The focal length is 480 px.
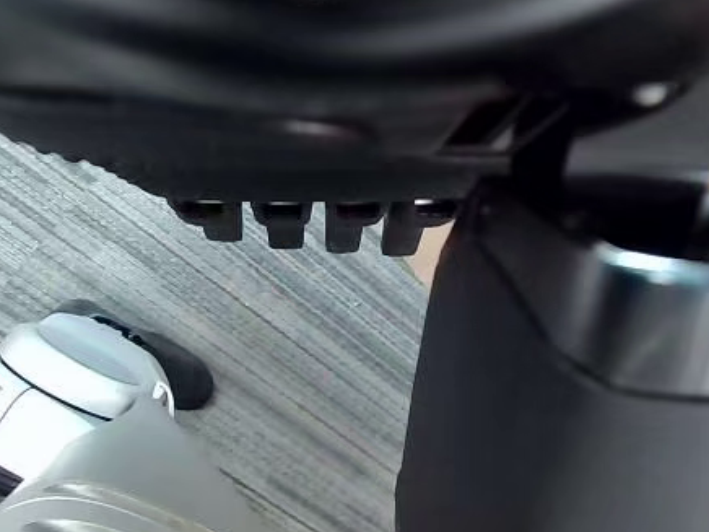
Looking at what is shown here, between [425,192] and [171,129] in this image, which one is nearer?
[171,129]

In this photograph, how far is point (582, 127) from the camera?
0.155 feet

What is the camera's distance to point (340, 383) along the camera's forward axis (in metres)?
0.641

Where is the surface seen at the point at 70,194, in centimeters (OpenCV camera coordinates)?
(-32.0, -8.0, 52.9)

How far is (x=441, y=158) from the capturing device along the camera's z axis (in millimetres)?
57

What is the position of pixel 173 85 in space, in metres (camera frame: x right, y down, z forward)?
(-0.017, -0.016, 0.044)

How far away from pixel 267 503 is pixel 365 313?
27.6 centimetres

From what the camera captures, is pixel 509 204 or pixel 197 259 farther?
pixel 197 259

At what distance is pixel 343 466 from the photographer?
63.3 cm

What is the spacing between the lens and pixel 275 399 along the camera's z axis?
60.5 cm

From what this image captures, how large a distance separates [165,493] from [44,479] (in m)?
0.044

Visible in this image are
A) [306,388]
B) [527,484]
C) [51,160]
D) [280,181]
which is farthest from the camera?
[306,388]

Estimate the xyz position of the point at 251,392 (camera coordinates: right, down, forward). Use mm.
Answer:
(-131, 161, 593)

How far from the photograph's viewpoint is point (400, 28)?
0.138 feet

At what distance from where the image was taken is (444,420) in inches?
2.43

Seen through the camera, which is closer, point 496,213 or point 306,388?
point 496,213

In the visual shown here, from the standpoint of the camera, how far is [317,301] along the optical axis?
2.092 feet

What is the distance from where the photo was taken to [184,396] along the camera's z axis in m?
0.556

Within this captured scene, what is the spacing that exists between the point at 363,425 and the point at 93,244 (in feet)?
1.343

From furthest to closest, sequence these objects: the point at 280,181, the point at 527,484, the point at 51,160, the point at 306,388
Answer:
the point at 306,388 → the point at 51,160 → the point at 280,181 → the point at 527,484

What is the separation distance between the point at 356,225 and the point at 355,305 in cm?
54.3

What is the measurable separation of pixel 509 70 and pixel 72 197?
23.27 inches

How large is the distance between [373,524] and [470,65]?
2.306ft
